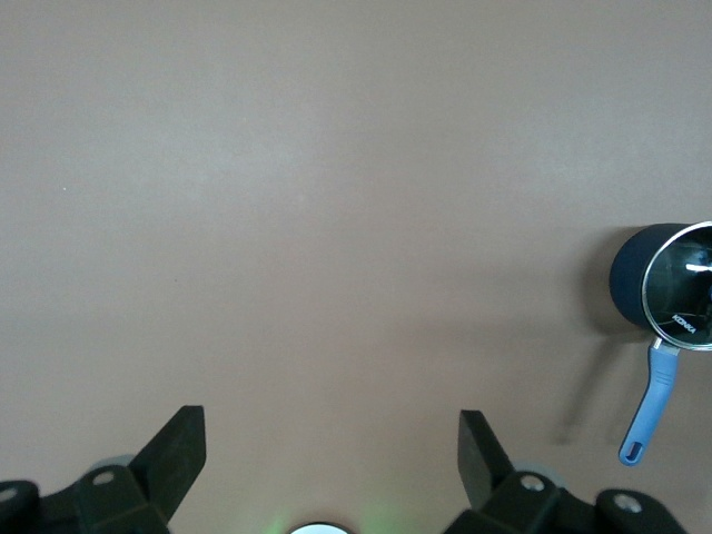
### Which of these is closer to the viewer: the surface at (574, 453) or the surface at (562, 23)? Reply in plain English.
Of the surface at (574, 453) and the surface at (562, 23), nearest the camera position is the surface at (562, 23).

